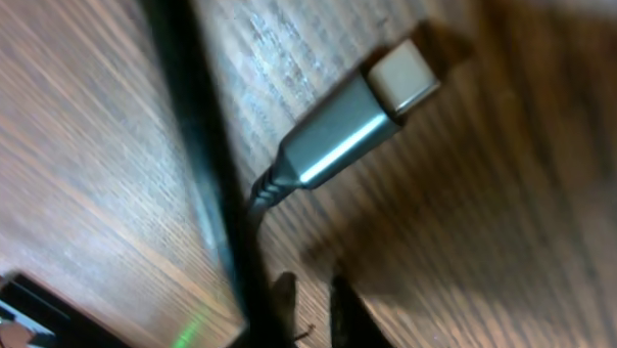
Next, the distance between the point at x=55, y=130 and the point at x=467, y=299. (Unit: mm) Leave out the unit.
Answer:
122
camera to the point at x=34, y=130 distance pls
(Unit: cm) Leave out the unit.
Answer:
10.3
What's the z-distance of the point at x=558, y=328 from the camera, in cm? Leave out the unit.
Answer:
7.4
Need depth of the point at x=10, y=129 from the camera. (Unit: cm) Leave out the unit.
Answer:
10.8
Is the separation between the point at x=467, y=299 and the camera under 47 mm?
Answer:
no
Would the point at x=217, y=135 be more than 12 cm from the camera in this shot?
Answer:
no
